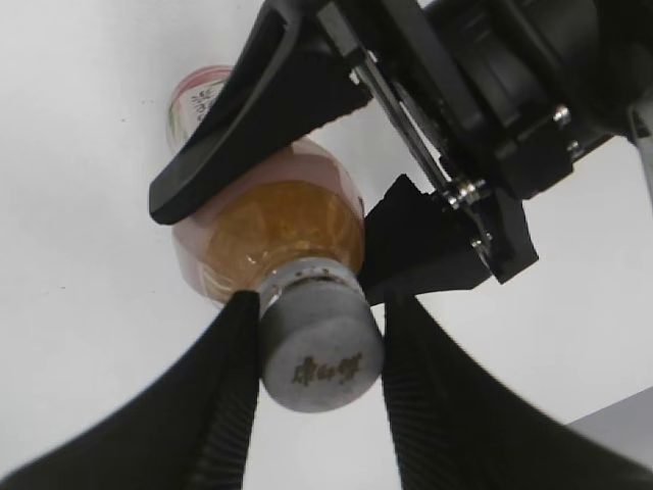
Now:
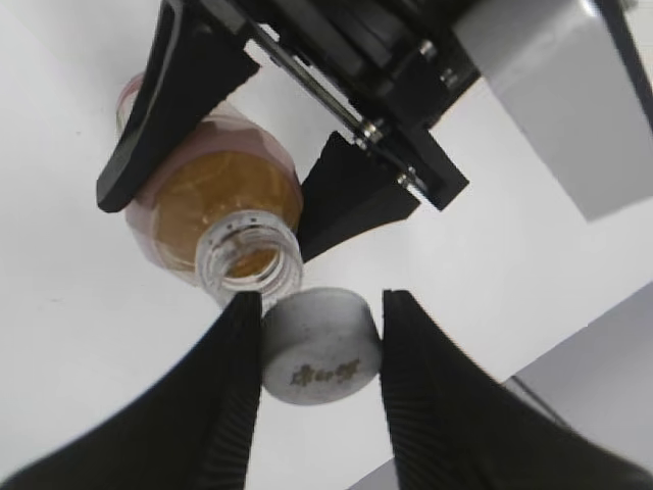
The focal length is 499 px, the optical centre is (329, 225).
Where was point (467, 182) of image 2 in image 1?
[537, 258]
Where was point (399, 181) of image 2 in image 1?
[473, 245]
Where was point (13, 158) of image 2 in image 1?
[50, 134]
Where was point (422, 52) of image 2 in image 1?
[556, 118]
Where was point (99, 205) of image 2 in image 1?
[151, 214]
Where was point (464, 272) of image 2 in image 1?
[483, 333]
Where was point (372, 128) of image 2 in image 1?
[471, 187]
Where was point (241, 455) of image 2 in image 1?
on the gripper
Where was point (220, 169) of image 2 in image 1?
[293, 201]
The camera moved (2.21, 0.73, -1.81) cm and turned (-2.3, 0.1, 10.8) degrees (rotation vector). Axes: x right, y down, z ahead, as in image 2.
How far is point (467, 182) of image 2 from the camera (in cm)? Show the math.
In image 1: (537, 258)
Lens distortion: small
Corrected for the turn = (537, 258) rotated by (2.3, -0.1, -10.8) degrees = (537, 199)
Disparity in x = 537 - 467 = 70 px
Pixels from centre = 537 - 329 = 208 px
Depth = (focal length · move right - pixels from centre · move ahead) / disparity = (499 · 2.21 - 208 · (-1.81)) / 70 = (1102.79 - (-376.48)) / 70 = 1479.27 / 70 = 21.1 cm
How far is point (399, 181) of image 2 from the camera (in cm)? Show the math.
In image 1: (473, 245)
Lens distortion: small
Corrected for the turn = (473, 245) rotated by (2.3, -0.1, -10.8) degrees = (471, 198)
Disparity in x = 471 - 399 = 72 px
Pixels from centre = 471 - 329 = 142 px
Depth = (focal length · move right - pixels from centre · move ahead) / disparity = (499 · 2.21 - 142 · (-1.81)) / 72 = (1102.79 - (-257.02)) / 72 = 1359.81 / 72 = 18.9 cm
